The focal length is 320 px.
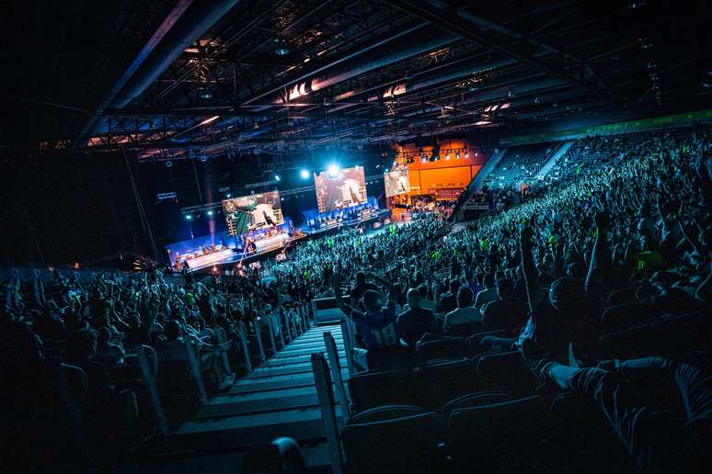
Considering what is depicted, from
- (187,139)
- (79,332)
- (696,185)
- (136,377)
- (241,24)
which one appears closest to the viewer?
(136,377)

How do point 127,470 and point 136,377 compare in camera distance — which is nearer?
point 127,470

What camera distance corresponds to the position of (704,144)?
13844mm

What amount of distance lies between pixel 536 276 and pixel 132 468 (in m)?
3.34

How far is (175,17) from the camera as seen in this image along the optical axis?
413 centimetres

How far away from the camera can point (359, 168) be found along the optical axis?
3105 cm

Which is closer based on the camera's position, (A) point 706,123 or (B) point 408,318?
(B) point 408,318

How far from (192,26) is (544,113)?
22.2 metres

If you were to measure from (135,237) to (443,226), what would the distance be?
66.4 feet

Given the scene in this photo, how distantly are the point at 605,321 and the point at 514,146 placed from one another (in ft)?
108

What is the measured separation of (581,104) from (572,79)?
429 inches

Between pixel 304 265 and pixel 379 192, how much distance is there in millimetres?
20978

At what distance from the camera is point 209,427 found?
2955mm

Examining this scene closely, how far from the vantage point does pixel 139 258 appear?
63.0 ft

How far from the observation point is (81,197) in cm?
1756

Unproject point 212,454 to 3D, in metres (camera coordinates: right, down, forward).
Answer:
(-1.05, 1.60, 2.39)

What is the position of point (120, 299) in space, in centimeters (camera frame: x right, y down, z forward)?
(-652, 174, 897)

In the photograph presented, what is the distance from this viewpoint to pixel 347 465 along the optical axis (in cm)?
204

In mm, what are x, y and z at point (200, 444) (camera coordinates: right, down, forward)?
(-1319, 1755, 2744)

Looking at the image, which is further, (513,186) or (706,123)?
(513,186)

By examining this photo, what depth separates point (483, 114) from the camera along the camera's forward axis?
56.0 feet

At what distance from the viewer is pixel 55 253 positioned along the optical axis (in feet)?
55.2

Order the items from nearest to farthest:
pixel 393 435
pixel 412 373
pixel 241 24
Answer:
pixel 393 435 → pixel 412 373 → pixel 241 24
